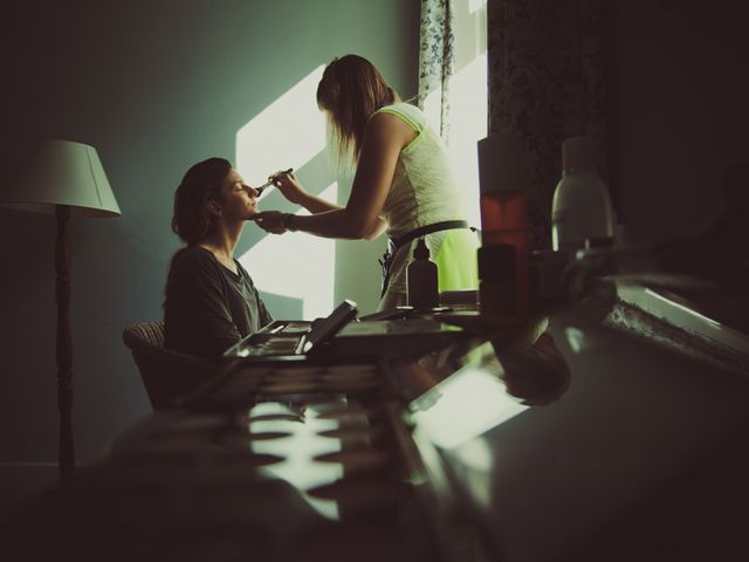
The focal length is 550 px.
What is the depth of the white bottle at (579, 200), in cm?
85.3
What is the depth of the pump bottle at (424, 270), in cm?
117.0
